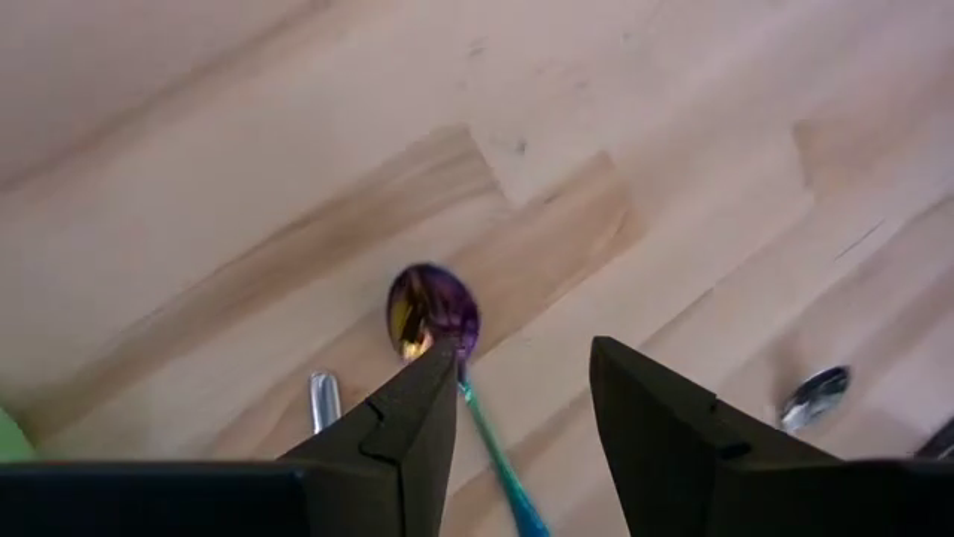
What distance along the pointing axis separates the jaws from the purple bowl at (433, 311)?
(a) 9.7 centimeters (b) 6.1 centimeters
(b)

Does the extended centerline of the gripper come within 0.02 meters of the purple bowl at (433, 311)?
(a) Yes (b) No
(b)

